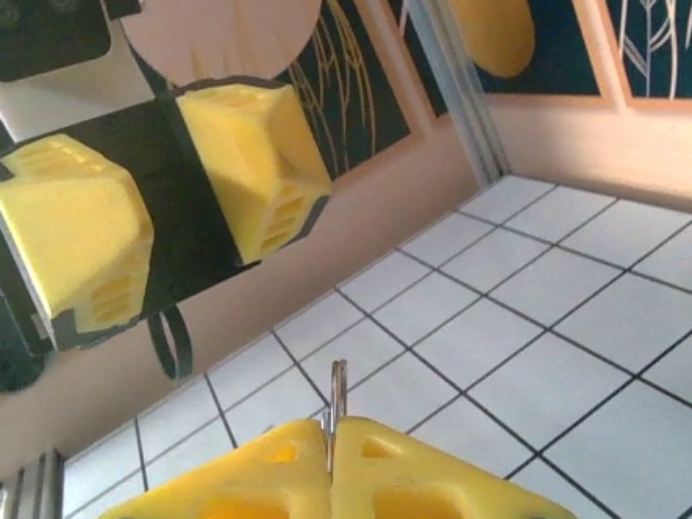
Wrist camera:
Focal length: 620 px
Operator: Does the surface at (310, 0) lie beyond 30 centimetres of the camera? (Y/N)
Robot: Y
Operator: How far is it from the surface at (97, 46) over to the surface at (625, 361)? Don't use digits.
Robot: forty-six centimetres
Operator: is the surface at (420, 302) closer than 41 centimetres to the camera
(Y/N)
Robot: N
